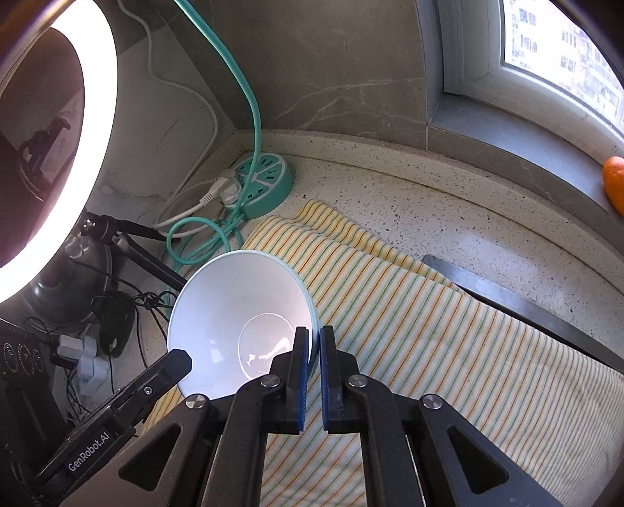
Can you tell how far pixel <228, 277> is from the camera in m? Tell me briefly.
0.159 metres from the camera.
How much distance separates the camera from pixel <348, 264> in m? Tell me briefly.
Its depth is about 0.228 metres.
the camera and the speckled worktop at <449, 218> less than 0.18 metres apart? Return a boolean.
false
